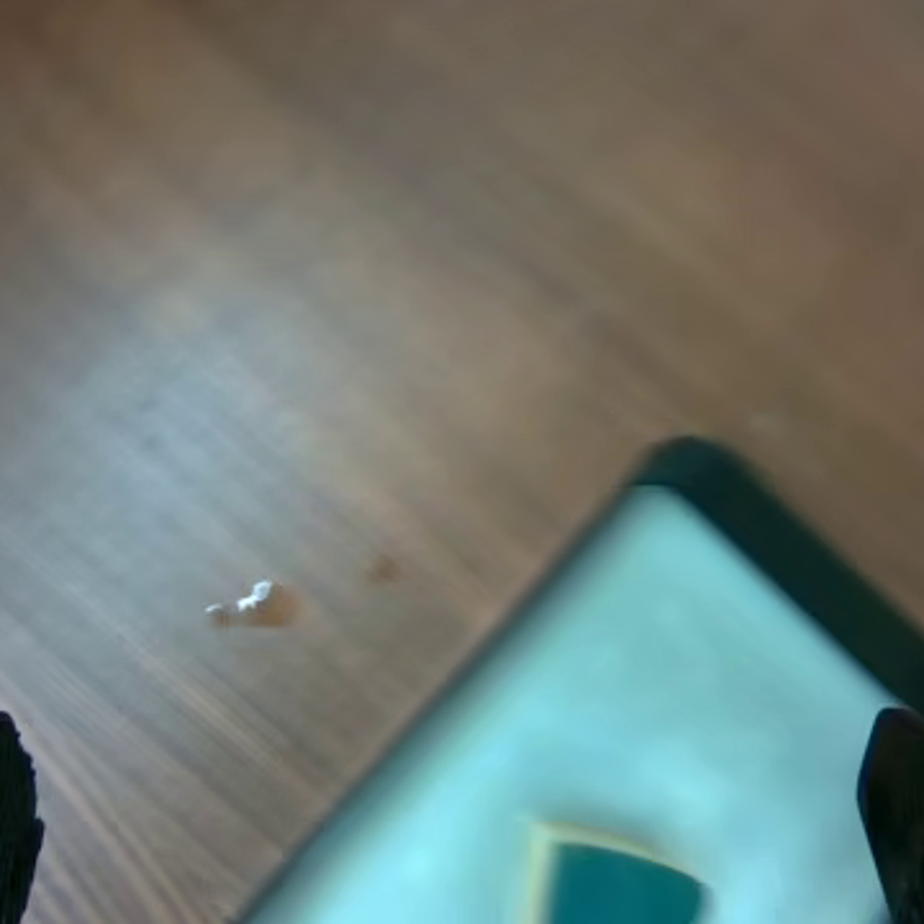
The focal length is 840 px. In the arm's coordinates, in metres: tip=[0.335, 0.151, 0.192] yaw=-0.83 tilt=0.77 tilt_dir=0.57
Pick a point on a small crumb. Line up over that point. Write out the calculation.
Small crumb: pixel (250, 609)
Where the gripper would land: (349, 735)
Gap right in the picture: about -0.037 m
Gap up in the picture: about 0.043 m
Picture right, in the arm's axes = (cos(yaw), sin(yaw)) = (cos(-0.83), sin(-0.83)) = (0.675, -0.738)
Picture up, in the arm's axes = (-sin(yaw), cos(yaw)) = (0.738, 0.675)
Move = gap right * picture right + gap up * picture up = -0.037 * (0.675, -0.738) + 0.043 * (0.738, 0.675) = (0.007, 0.056) m
New position = tip + move = (0.335, 0.151) + (0.007, 0.056) = (0.342, 0.207) m
Distance to move = sqrt(0.007^2 + 0.056^2) = 0.056 m
Lined up already (within 0.02 m)? 0.056 >= 0.02, so no
